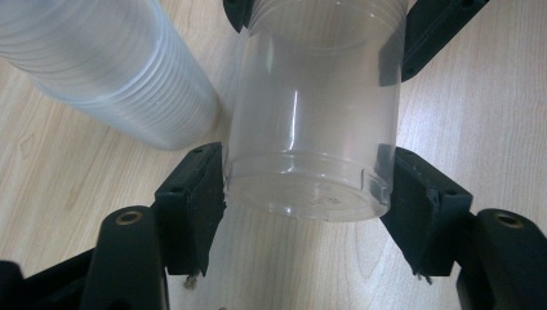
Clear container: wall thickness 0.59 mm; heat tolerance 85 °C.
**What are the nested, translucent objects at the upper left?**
A stack of plastic cups

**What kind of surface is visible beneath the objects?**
The surface is light-coloured with a wood-grain pattern.

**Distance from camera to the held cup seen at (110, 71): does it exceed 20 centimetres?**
No

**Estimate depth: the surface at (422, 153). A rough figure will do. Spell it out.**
Twenty centimetres

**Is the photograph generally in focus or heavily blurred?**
Generally in focus

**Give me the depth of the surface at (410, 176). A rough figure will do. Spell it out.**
Eight centimetres

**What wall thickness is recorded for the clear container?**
The recorded wall thickness is 0.59 mm.

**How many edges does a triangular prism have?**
A triangular prism has nine edges.

